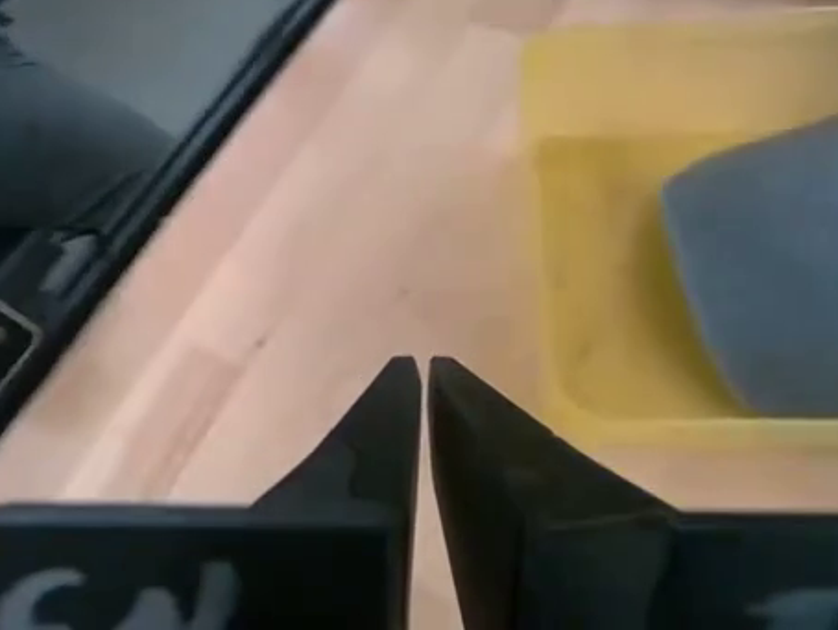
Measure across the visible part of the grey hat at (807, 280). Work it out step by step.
True span ≈ 11.0 cm
Edge pixels: (807, 128), (807, 416)
Span in pixels = 416 − 128 = 288 px
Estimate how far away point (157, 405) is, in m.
0.29
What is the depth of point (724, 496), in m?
0.25
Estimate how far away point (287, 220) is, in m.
0.34
